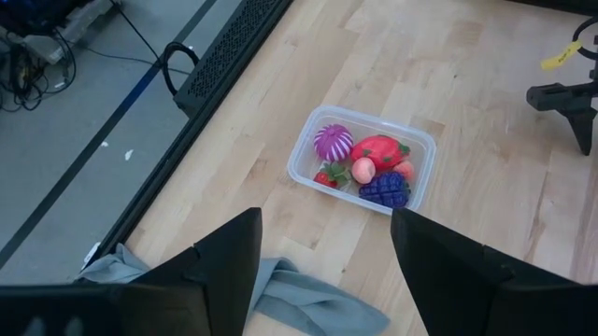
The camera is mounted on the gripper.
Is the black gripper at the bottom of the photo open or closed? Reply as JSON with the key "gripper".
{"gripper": "open"}

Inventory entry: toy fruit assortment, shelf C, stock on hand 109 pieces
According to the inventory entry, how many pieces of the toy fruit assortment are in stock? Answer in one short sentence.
There are 109 pieces in stock.

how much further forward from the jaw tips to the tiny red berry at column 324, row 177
Roughly 28.0 cm

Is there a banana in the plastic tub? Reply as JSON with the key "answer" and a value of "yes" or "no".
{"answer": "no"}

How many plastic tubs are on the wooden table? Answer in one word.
One

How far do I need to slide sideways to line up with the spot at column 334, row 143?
3.3 cm right

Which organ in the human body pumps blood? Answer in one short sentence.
The heart pumps blood around the body.

